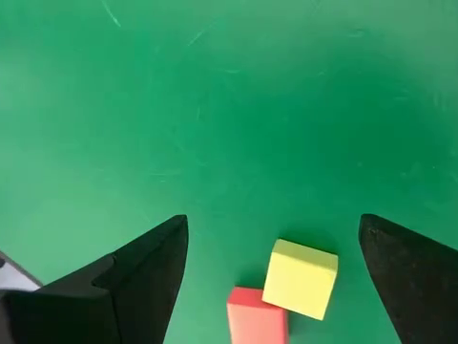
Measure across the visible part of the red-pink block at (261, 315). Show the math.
True span: about 3.2 cm
Opposite edges: (227, 315), (286, 315)
Apparent span = 286 - 227 = 59 px
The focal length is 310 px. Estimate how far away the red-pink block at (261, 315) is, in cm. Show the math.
Depth = focal length * true span / apparent span = 310 * 3.2 / 59 = 16.8 cm
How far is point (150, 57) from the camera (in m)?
0.150
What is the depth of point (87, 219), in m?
0.199
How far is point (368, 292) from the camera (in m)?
0.155
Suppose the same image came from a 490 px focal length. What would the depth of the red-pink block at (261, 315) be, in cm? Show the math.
Depth = focal length * true span / apparent span = 490 * 3.2 / 59 = 26.6 cm
